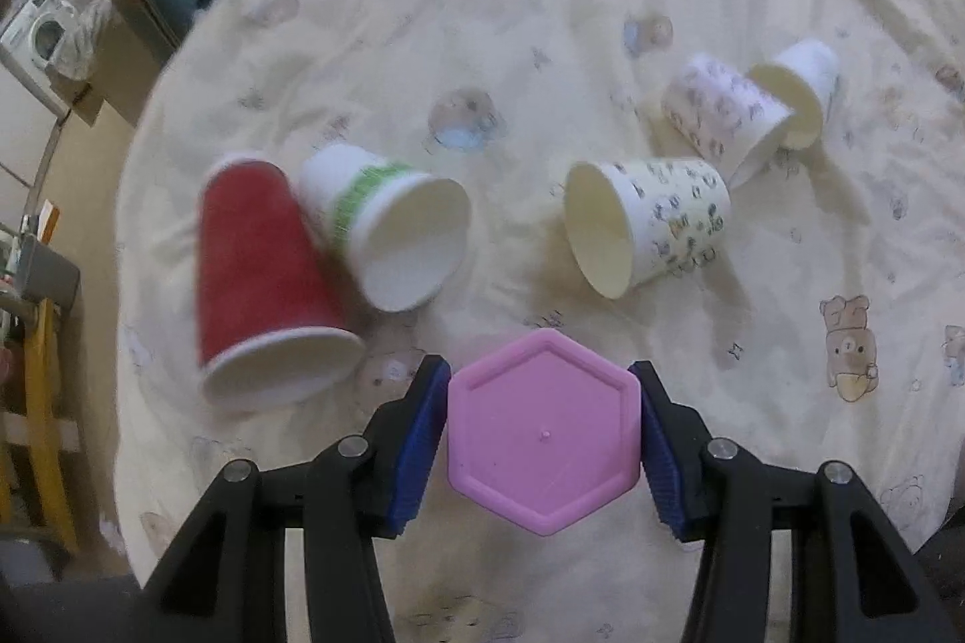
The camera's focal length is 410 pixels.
**Question:** To list the pink hexagonal cup near (x=542, y=416) ahead of the red cup near (x=275, y=341) when naming things across the image from one edge to the other, which edge, right or left, do you begin at?
**Answer:** right

**Question:** Trimming the image upward from its lower edge, which of the pink hexagonal cup near (x=542, y=416) or the patterned cup near (x=643, y=220) is the last to be trimmed off?
**Answer:** the patterned cup

**Question:** Suppose the robot is aiming for the red cup near (x=275, y=341) but is positioned above the pink hexagonal cup near (x=542, y=416) by mistake. To fix this, should it move left or right?
**Answer:** left

**Question:** As a diptych made by cutting this image in two, which panel omits the patterned cup near (x=643, y=220), right or left?
**Answer:** left

**Question:** Measuring distance in pixels from the image's bottom edge, which of the pink hexagonal cup near (x=542, y=416) or the patterned cup near (x=643, y=220) is closer?
**Answer:** the pink hexagonal cup

